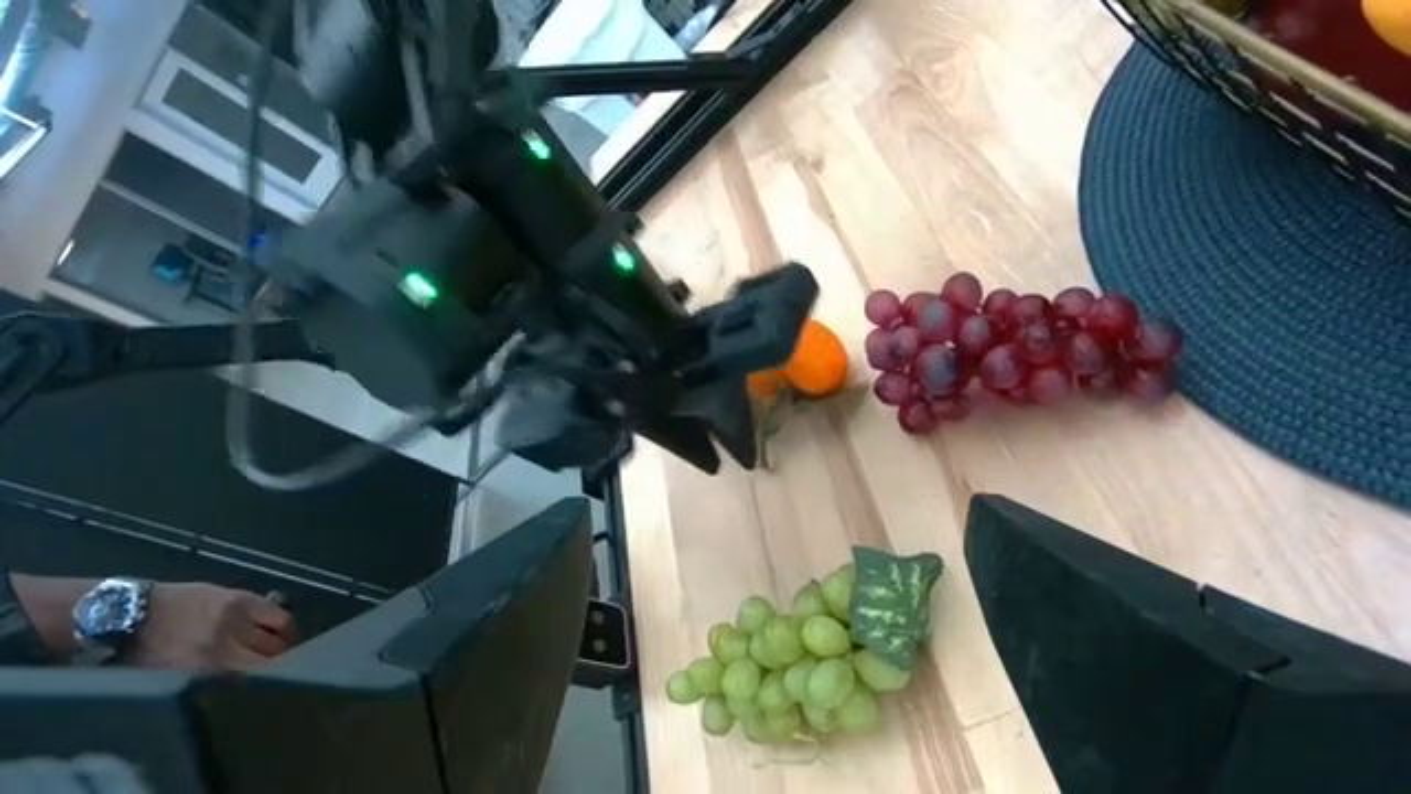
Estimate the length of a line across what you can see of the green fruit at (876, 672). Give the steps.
Actual span ≈ 2.2 cm
Edges: (853, 660), (903, 688)
Apparent span = √((903 − 853)² + (688 − 660)²) = 57 px
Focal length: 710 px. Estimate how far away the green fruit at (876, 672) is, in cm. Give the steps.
Distance from the camera = focal length × actual span ÷ apparent span = 710 × 2.2 ÷ 57 = 27.4 cm
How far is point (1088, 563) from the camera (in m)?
0.079
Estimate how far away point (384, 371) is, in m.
0.262
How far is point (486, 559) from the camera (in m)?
0.081
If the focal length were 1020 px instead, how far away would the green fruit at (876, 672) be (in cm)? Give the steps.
Distance from the camera = focal length × actual span ÷ apparent span = 1020 × 2.2 ÷ 57 = 39.4 cm
